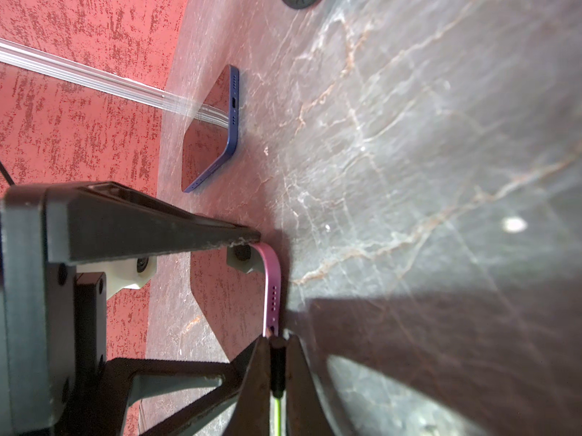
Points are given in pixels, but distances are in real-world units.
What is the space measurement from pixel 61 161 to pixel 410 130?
73.6 cm

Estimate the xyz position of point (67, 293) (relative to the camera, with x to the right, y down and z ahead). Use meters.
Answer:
(-0.077, 0.024, 0.079)

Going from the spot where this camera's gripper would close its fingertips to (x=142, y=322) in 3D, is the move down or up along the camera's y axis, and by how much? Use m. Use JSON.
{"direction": "down", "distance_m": 0.181}

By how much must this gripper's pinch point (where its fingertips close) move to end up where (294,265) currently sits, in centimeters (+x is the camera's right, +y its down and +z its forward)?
(0.8, -2.9, 1.7)

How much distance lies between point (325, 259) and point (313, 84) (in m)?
0.073

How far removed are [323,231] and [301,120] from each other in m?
0.053

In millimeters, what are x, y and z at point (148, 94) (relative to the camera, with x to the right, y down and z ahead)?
(-401, -325, 654)

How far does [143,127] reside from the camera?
65.7 centimetres

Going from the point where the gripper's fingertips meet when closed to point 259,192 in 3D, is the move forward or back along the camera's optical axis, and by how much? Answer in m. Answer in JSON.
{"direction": "forward", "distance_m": 0.049}

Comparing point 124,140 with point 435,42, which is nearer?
point 435,42

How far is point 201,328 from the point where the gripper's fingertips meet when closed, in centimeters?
14.7

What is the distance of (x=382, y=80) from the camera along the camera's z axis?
3.24 inches

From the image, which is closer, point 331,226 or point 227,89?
point 331,226

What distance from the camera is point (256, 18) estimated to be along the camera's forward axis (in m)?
0.169

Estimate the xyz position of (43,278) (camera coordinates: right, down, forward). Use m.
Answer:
(-0.070, 0.016, 0.065)

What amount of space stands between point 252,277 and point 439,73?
113mm

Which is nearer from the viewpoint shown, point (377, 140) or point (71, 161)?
point (377, 140)

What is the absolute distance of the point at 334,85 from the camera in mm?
100

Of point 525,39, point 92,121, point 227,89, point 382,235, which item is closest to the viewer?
point 525,39

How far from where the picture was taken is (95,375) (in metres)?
0.116

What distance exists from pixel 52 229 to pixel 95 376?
93mm

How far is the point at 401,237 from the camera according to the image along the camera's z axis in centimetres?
7.3

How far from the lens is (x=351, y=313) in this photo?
0.279 ft

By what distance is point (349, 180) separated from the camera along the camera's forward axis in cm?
9.1

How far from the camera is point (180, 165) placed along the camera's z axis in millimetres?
359

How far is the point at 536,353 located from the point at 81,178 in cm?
74.6

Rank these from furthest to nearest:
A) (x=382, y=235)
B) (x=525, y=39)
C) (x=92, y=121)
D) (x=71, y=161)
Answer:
1. (x=92, y=121)
2. (x=71, y=161)
3. (x=382, y=235)
4. (x=525, y=39)
